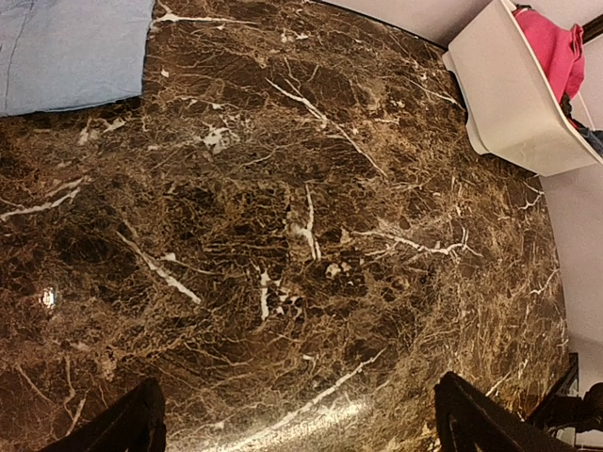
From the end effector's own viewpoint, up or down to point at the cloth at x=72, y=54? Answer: up
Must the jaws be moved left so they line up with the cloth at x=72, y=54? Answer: Yes.
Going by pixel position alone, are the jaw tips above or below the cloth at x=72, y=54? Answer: Below.
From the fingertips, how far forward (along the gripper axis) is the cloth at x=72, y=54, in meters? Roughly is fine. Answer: 0.18
